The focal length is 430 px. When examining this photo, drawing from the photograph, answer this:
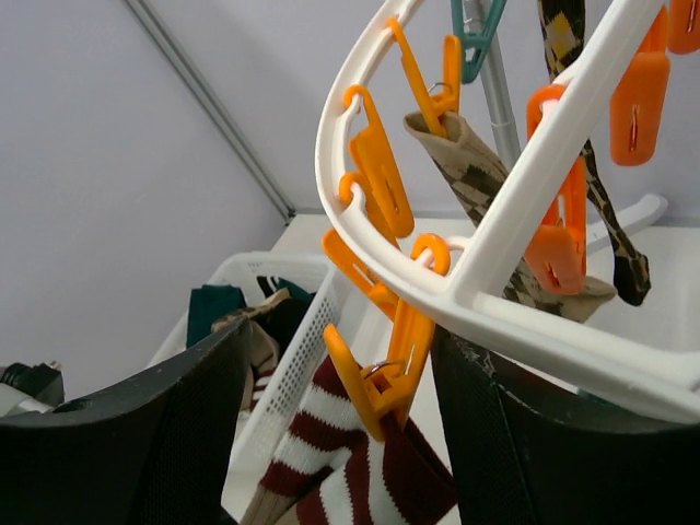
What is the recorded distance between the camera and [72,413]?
6.9 cm

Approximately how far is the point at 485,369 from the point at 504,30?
20.80 inches

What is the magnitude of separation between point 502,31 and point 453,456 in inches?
20.95

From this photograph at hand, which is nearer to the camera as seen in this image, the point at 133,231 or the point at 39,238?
the point at 39,238

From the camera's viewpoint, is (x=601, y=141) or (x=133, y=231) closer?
(x=601, y=141)

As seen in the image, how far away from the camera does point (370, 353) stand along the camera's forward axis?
639 mm

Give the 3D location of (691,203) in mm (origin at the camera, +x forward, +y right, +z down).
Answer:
(555, 448, -82)

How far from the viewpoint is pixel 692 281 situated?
50.2cm

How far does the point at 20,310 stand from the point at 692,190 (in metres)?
0.972

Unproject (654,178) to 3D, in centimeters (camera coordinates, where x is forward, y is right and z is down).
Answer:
(55.6, 39.9, -11.5)

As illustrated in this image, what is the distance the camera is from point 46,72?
655mm

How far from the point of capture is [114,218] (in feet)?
2.466

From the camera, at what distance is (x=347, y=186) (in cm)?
15.4

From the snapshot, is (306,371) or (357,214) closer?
(357,214)

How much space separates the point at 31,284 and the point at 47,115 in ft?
0.872

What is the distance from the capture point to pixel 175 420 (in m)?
0.083

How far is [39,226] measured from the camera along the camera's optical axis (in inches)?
26.23
